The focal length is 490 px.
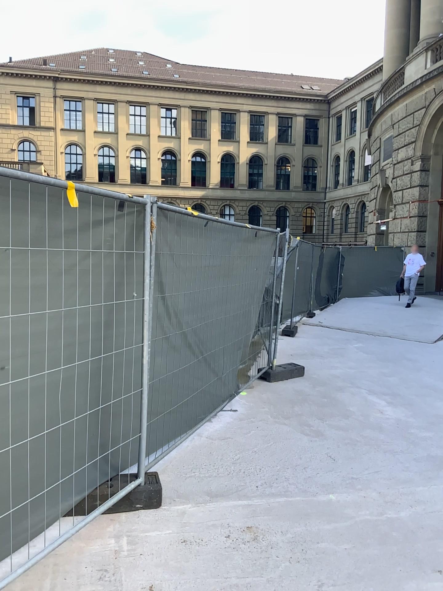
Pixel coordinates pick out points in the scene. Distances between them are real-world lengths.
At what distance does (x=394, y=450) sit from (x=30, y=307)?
10.9 feet

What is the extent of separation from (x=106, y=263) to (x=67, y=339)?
1.73 feet

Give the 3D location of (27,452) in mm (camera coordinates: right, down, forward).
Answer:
(-1056, 895, 2699)

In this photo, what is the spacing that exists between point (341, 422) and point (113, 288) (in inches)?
113

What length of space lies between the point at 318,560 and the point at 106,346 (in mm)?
1754

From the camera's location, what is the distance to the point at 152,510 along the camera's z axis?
3.12 m

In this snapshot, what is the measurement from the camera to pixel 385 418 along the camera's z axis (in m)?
4.98

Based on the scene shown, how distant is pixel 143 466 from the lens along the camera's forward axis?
3.43m

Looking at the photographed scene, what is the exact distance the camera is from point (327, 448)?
422cm

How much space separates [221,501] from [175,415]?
1.05 m

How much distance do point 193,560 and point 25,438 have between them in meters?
1.11

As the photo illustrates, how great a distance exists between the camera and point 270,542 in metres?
2.83

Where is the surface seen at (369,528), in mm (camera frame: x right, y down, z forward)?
(912, 1471, 3027)

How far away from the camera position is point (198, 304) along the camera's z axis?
4621 mm

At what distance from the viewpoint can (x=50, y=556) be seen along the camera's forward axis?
2.62 m

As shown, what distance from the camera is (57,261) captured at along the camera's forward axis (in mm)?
2475

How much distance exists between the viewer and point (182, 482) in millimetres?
3527

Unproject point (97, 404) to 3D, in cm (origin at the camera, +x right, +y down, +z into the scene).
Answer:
(-82, 76, 326)
